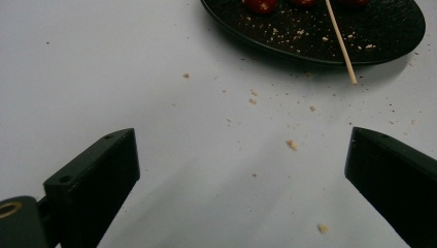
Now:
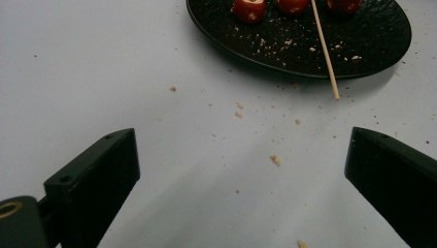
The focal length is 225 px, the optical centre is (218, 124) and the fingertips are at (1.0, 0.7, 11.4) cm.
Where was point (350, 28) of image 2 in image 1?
[362, 19]
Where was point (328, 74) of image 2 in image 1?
[343, 61]
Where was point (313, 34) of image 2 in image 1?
[325, 25]
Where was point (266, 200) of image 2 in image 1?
[284, 184]
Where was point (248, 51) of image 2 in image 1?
[262, 38]
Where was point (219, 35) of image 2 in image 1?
[232, 23]
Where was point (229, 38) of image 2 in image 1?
[242, 27]
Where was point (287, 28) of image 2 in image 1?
[298, 19]
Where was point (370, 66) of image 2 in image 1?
[385, 54]
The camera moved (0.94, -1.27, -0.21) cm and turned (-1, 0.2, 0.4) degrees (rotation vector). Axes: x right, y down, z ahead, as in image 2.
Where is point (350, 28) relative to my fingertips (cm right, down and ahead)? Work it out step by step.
Same point in image 1: (362, 19)
Lens distortion: small
Without the rotation = (362, 19) rotated by (1, -0.2, -0.4) degrees = (361, 13)
Parallax in y = 13 - 28 = -15 px
Pixels from centre = 13 - 124 = -111 px
Depth = (focal length × move down - pixels from centre × move ahead) / parallax = (225 × (-1.27) - (-111) × (-0.21)) / (-15) = (-285.75 - 23.31) / (-15) = -309.06 / (-15) = 20.6 cm
Right of the camera ≈ 12.3 cm
Down from the camera ≈ -8.9 cm
Offset = (right, down, depth) - fingertips = (12.3, -8.9, 20.6) - (1.0, 0.7, 11.4) = (11.3, -9.6, 9.2) cm
Between the fingers? no
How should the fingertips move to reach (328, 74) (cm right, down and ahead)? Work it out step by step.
Same point in image 1: (343, 61)
Lens distortion: small
Without the rotation = (343, 61) rotated by (1, -0.2, -0.4) degrees = (342, 56)
Parallax in y = 56 - 74 = -18 px
Pixels from centre = 56 - 124 = -68 px
Depth = (focal length × move down - pixels from centre × move ahead) / parallax = (225 × (-1.27) - (-68) × (-0.21)) / (-18) = (-285.75 - 14.28) / (-18) = -300.03 / (-18) = 16.7 cm
Right of the camera = (x - centre x) × depth / focal length = (328 - 218) × 16.7 / 225 = 8.2 cm
Down from the camera = (y - centre y) × depth / focal length = (74 - 124) × 16.7 / 225 = -3.7 cm
Offset = (right, down, depth) - fingertips = (8.2, -3.7, 16.7) - (1.0, 0.7, 11.4) = (7.2, -4.4, 5.3) cm
Between the fingers? no
